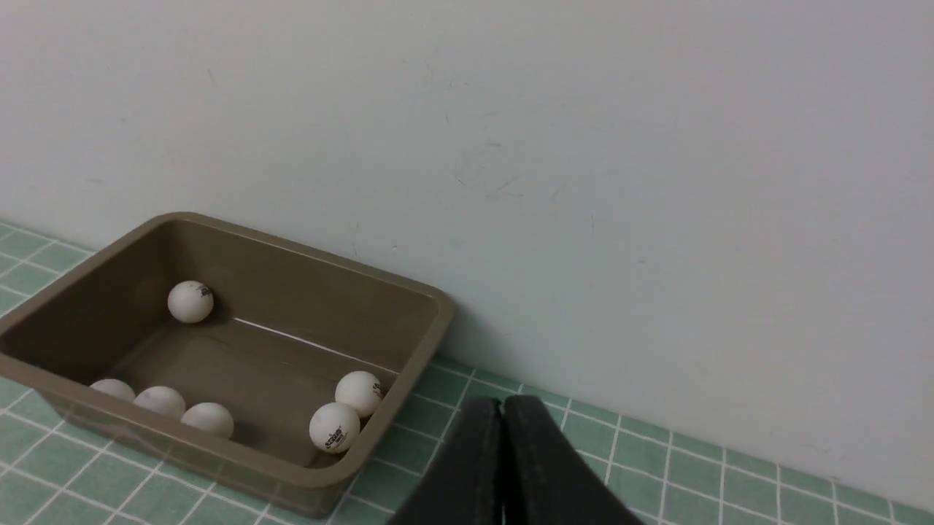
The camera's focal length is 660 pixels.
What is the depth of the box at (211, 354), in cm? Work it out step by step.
True size ≈ 21.4 cm
Endpoints: (170, 461), (259, 232)
Size in the image = √((259 − 170)² + (461 − 232)²) = 246 px
Distance = focal length × true size / size in the image = 660 × 21.4 / 246 = 57.4 cm
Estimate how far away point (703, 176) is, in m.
0.469
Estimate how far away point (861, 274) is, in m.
0.476
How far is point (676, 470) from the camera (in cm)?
57.5
